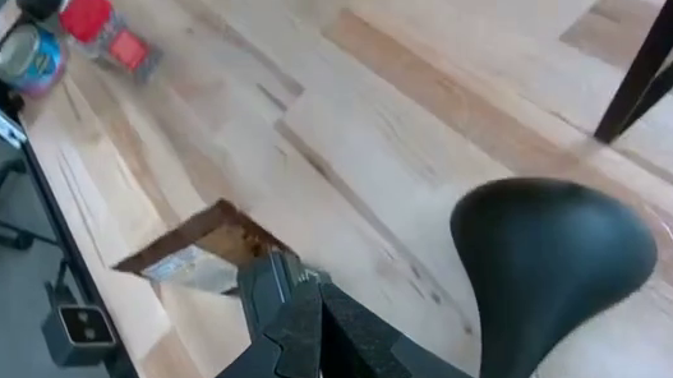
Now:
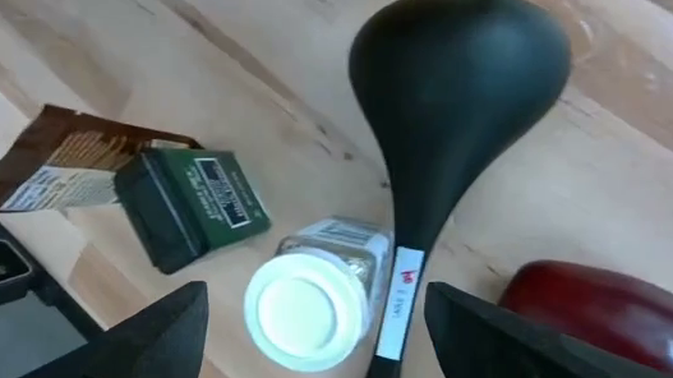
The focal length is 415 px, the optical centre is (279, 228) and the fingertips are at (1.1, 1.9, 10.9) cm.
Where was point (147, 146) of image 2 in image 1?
[269, 249]
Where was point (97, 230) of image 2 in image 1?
[184, 318]
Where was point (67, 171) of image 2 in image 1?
[203, 254]
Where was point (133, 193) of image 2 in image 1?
[254, 284]
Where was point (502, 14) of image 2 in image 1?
[594, 206]
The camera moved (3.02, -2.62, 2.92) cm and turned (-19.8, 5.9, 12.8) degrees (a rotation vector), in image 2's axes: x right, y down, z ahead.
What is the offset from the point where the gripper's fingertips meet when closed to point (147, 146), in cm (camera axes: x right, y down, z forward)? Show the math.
Same point in image 1: (269, 249)
Lens distortion: small
With the camera's turn undone = (269, 249) rotated by (19.8, -5.9, -12.8) degrees = (213, 109)
Shift in x = 213 - 147 = 66 px
Pixels from centre = 213 - 279 = -66 px
Depth = (focal length * move right - pixels from centre * move ahead) / shift = (415 * 3.02 - (-66) * 2.92) / 66 = (1253.3 - (-192.72)) / 66 = 1446.02 / 66 = 21.9 cm
Right of the camera = (x - centre x) * depth / focal length = (147 - 279) * 21.9 / 415 = -7.0 cm
Down from the camera = (y - centre y) * depth / focal length = (146 - 228) * 21.9 / 415 = -4.3 cm
From the fingertips = (right, down, depth) - fingertips = (-7.0, -4.3, 21.9) - (1.1, 1.9, 10.9) = (-8.1, -6.2, 11.0) cm
Would the fingertips close on that exact spot? no
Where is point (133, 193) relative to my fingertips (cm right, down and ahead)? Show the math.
Same point in image 1: (254, 284)
Lens distortion: small
With the camera's turn undone = (254, 284) rotated by (19.8, -5.9, -12.8) degrees = (207, 149)
Shift in x = 207 - 133 = 74 px
Pixels from centre = 207 - 279 = -72 px
Depth = (focal length * move right - pixels from centre * move ahead) / shift = (415 * 3.02 - (-72) * 2.92) / 74 = (1253.3 - (-210.24)) / 74 = 1463.54 / 74 = 19.8 cm
Right of the camera = (x - centre x) * depth / focal length = (133 - 279) * 19.8 / 415 = -7.0 cm
Down from the camera = (y - centre y) * depth / focal length = (193 - 228) * 19.8 / 415 = -1.7 cm
From the fingertips = (right, down, depth) - fingertips = (-7.0, -1.7, 19.8) - (1.1, 1.9, 10.9) = (-8.1, -3.6, 8.9) cm
Would the fingertips close on that exact spot? no
